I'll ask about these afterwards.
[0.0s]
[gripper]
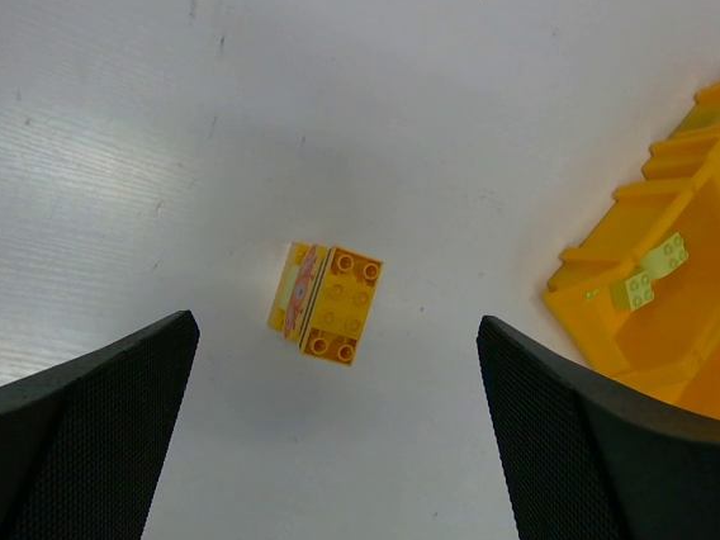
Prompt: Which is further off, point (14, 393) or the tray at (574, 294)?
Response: It would be the tray at (574, 294).

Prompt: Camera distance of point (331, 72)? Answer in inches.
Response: Somewhere near 14.6 inches.

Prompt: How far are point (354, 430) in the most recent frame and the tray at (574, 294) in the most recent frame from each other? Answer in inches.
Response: The distance is about 8.4 inches.

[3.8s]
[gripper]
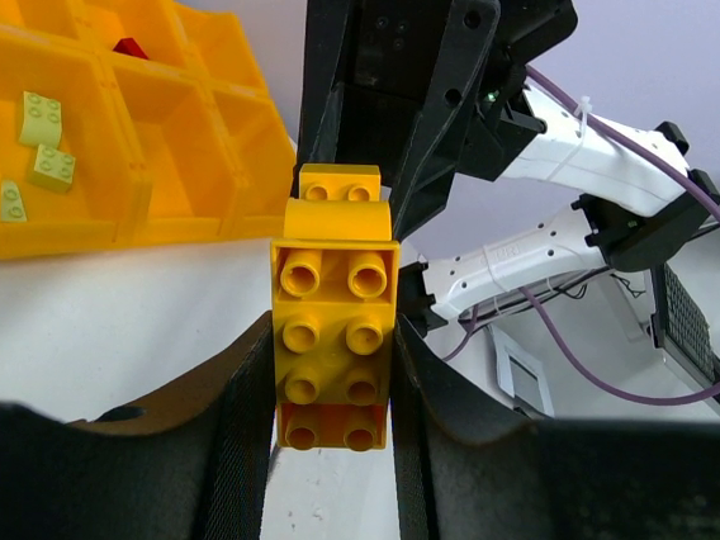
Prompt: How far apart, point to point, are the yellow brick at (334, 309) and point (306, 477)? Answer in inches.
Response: Looks like 18.1 inches.

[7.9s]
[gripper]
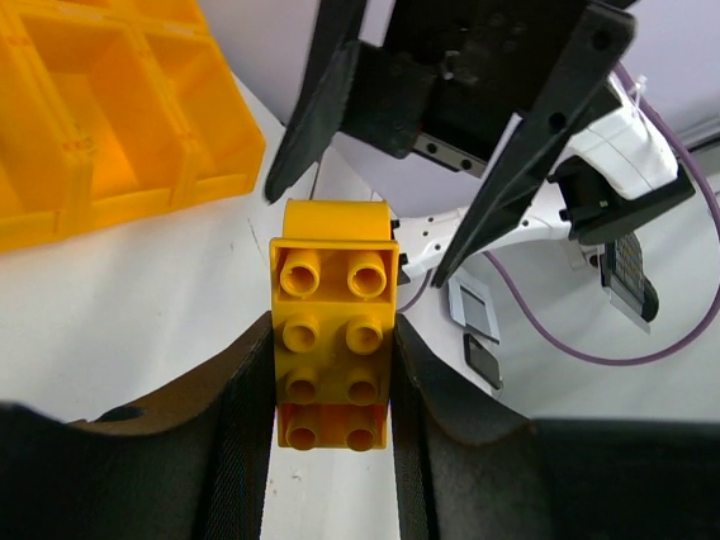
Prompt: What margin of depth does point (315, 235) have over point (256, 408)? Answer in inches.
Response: Just about 1.0 inches.

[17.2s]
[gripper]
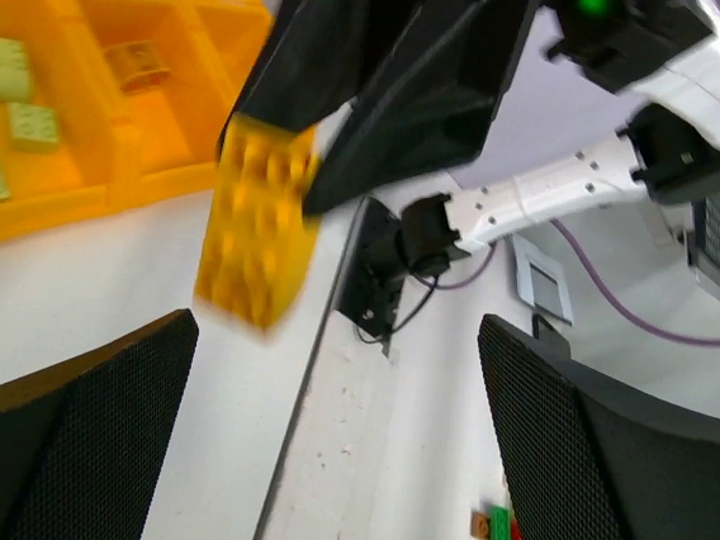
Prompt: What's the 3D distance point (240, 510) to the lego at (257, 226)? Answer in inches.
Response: They're about 14.7 inches apart.

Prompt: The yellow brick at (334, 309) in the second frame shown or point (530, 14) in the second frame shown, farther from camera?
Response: Point (530, 14) in the second frame shown is the more distant one.

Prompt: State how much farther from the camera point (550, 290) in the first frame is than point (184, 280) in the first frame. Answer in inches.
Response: About 4.7 inches further away.

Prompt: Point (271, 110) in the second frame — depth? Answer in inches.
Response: The depth is 25.5 inches.

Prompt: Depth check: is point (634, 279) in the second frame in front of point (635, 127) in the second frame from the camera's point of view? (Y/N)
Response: N.

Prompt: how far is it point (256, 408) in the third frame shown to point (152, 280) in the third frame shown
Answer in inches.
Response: Just about 16.6 inches.

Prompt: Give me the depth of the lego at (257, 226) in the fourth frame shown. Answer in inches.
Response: About 6.1 inches.

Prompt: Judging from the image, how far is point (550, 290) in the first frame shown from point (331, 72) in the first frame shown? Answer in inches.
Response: 10.8 inches or so.

